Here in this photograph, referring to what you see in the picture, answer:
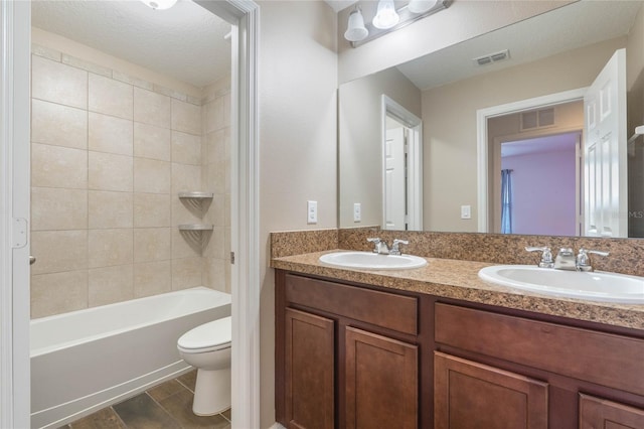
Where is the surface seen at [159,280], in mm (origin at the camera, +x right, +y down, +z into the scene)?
(-1420, 576, 2660)

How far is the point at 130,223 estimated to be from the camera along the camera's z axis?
97.8 inches

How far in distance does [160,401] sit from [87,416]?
36 centimetres

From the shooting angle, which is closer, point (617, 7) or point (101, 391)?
point (617, 7)

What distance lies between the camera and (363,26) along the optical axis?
5.72 ft

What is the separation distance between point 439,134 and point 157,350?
2221mm

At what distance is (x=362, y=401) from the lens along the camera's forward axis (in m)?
1.18

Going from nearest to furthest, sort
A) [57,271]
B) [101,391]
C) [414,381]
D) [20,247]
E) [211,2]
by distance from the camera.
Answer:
[20,247] < [414,381] < [211,2] < [101,391] < [57,271]

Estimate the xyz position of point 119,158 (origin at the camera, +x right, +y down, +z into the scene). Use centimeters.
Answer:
(-162, -44, 243)

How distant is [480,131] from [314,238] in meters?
1.00

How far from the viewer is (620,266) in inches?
43.6

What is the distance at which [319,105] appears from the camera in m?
1.79

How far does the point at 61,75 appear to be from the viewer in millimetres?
2133

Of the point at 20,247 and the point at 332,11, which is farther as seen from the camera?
the point at 332,11

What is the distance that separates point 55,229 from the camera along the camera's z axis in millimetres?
2125

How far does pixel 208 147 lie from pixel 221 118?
0.31 m

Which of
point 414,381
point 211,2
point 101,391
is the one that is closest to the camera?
point 414,381

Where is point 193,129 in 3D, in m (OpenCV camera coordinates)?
(-1.23, -0.81, 2.91)

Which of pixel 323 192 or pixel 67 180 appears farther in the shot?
pixel 67 180

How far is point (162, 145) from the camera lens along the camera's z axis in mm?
2682

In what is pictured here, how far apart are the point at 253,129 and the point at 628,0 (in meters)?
1.53

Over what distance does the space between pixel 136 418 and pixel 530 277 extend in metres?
2.07

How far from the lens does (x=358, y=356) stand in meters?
1.20
